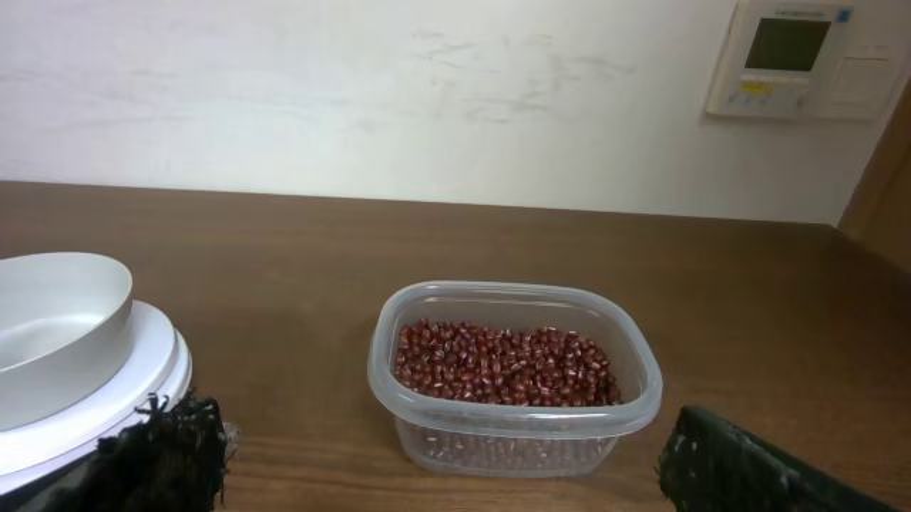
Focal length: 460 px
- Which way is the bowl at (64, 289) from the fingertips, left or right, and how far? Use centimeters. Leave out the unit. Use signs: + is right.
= -25.6
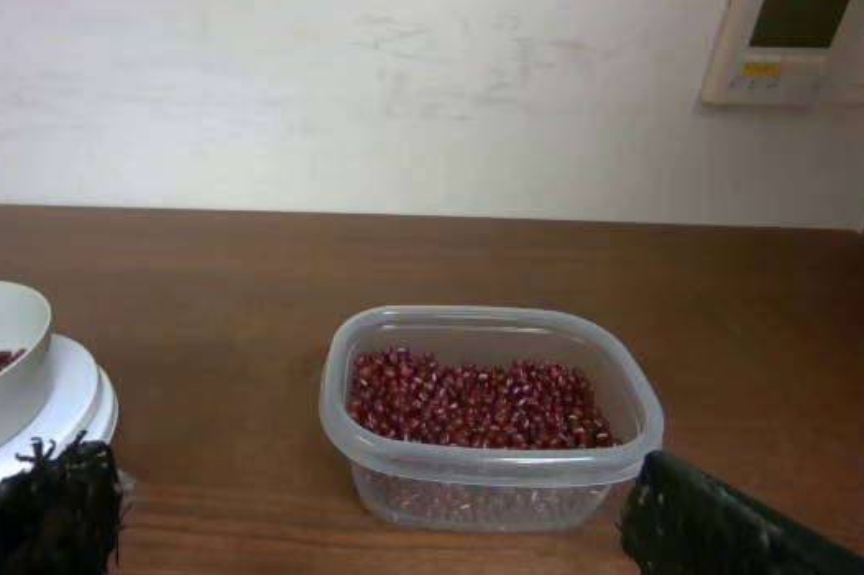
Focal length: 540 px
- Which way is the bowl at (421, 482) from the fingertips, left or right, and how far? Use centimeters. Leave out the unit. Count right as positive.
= 1.7
